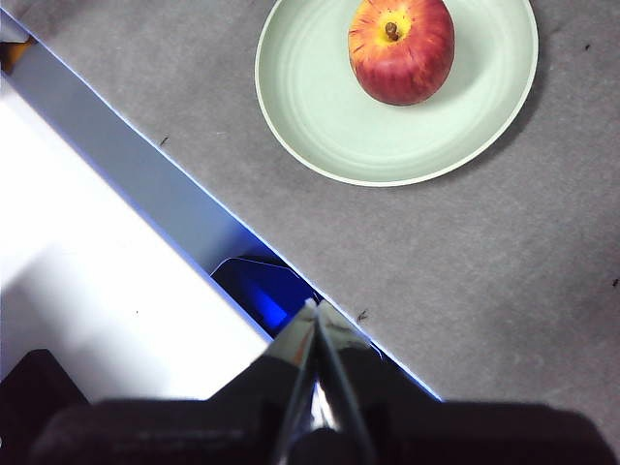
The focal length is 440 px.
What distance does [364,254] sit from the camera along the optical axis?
31.8 cm

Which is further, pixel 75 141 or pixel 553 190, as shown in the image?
pixel 75 141

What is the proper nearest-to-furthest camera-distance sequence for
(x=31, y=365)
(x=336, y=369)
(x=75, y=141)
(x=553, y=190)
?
(x=336, y=369)
(x=553, y=190)
(x=31, y=365)
(x=75, y=141)

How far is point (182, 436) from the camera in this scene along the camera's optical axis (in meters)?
0.053

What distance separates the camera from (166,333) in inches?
13.19

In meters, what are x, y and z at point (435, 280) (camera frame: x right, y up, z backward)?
(0.082, -0.034, -0.304)

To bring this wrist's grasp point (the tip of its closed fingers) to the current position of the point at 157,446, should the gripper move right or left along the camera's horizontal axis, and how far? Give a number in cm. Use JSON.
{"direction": "left", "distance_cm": 1.9}

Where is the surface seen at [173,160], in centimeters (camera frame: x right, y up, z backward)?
(-12.0, 5.9, -36.6)

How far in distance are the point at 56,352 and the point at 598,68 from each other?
0.459m

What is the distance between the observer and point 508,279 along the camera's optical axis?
29.4cm

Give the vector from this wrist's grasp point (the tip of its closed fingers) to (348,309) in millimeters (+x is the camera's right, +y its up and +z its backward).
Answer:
(22, -30, -179)

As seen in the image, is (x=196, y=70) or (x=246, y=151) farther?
(x=196, y=70)

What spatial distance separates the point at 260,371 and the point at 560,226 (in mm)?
270

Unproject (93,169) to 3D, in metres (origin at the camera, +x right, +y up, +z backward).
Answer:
(-0.194, 0.054, -0.381)

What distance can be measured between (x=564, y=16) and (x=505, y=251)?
0.180 meters

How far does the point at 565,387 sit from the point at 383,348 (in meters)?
0.114

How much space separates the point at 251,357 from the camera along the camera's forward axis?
1.044 feet

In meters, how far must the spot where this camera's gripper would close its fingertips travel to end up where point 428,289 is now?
0.187

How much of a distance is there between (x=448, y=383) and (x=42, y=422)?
0.293 metres

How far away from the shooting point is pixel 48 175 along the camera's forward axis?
38.8 cm

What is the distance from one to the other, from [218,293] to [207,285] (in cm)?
1.0

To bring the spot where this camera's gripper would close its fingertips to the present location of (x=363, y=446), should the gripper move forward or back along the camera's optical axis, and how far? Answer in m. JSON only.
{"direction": "back", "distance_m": 0.063}

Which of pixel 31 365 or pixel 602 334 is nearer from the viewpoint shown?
pixel 602 334

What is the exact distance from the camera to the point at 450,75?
12.97 inches

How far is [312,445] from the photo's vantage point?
6.8 cm

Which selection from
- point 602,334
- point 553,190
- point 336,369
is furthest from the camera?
point 553,190

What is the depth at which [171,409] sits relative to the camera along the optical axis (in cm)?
5.6
